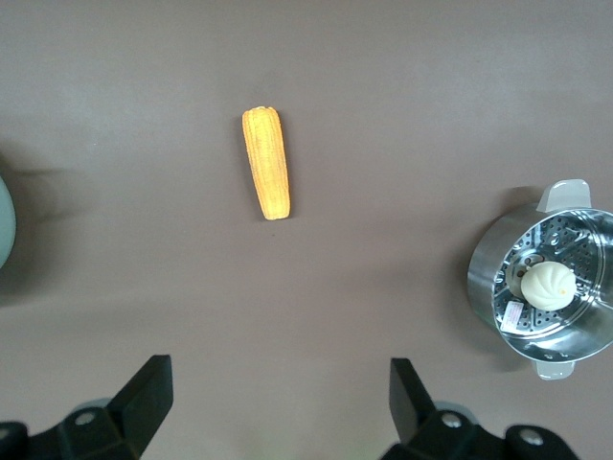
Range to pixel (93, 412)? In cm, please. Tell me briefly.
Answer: Maybe 11.0 centimeters.
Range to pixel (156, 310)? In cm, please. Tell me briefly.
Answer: Maybe 58.2 centimeters.
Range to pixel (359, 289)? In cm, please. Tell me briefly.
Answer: Maybe 59.9 centimeters.
